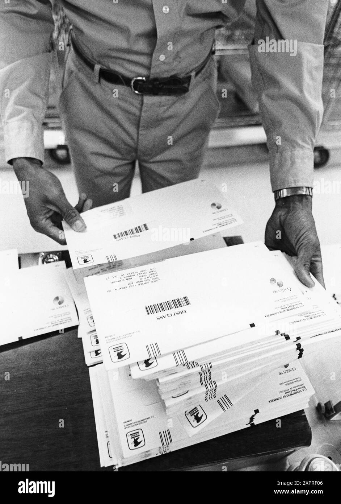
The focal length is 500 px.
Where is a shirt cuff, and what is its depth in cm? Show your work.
Position in the image: (291, 168)
Opposite edges: (270, 172), (313, 165)
Size in pixels = √((313 - 270)² + (172 - 165)²) = 44 px
Real size ≈ 8.3 cm
Distance from the camera = focal length · real size / size in pixels = 500 · 8.3 / 44 = 94.3 cm
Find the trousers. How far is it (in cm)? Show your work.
Position in the image: (133, 132)
Opposite edges: (65, 133), (210, 129)
Size in pixels = √((210 - 65)² + (133 - 129)²) = 145 px
Real size ≈ 32.7 cm
Distance from the camera = focal length · real size / size in pixels = 500 · 32.7 / 145 = 112.8 cm
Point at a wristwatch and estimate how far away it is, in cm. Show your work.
Position in the image: (293, 192)
Opposite edges: (274, 194), (312, 190)
Size in pixels = √((312 - 274)² + (194 - 190)²) = 38 px
Real size ≈ 7.2 cm
Distance from the camera = focal length · real size / size in pixels = 500 · 7.2 / 38 = 94.7 cm
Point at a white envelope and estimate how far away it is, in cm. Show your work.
Position in the image: (189, 302)
Opposite edges: (96, 322), (291, 280)
Size in pixels = √((291 - 96)² + (322 - 280)²) = 199 px
Real size ≈ 30.7 cm
Distance from the camera = focal length · real size / size in pixels = 500 · 30.7 / 199 = 77.1 cm
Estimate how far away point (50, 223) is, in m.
0.955
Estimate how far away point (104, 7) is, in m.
0.928
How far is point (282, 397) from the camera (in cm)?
83.2
